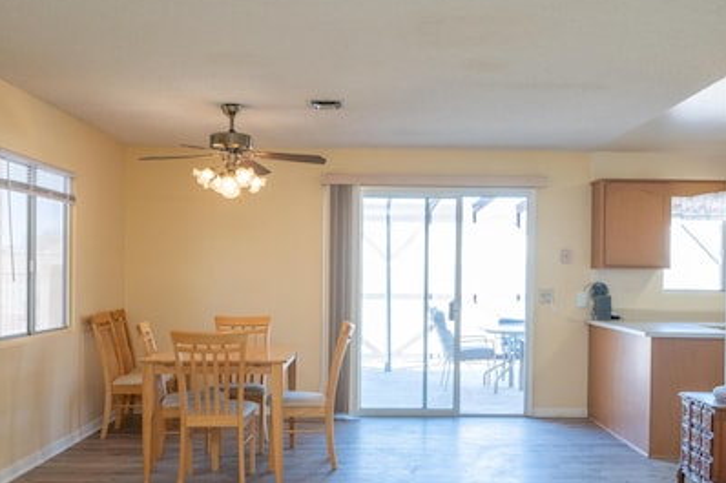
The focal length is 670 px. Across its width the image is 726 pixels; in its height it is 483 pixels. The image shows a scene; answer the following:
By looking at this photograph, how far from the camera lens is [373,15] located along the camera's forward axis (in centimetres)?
301

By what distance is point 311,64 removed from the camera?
373 centimetres

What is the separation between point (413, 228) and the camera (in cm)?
631

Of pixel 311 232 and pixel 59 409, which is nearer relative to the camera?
pixel 59 409

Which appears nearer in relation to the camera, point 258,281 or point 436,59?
point 436,59

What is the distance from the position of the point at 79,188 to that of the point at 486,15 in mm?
3649

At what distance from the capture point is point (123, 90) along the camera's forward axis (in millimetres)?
4322

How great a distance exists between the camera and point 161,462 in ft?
15.3

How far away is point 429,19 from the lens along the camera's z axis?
303 centimetres

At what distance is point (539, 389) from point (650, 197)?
2035 millimetres

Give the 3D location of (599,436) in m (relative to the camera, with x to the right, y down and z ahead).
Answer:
(1.97, 1.63, 5.46)

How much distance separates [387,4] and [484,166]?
357cm

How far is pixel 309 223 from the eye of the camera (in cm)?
629

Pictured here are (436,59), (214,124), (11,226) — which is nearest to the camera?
(436,59)

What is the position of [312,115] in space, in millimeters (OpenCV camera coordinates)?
(-364, -915, 4944)

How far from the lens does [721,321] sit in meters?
6.15

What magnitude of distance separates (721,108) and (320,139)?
3119 millimetres

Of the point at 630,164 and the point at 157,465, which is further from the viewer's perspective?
the point at 630,164

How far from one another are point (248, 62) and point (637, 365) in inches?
143

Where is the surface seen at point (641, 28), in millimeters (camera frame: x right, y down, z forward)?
(1282, -980, 3103)

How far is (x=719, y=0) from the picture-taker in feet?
9.16

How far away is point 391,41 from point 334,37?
0.91 ft

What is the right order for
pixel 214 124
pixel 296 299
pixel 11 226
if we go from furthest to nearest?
pixel 296 299, pixel 214 124, pixel 11 226
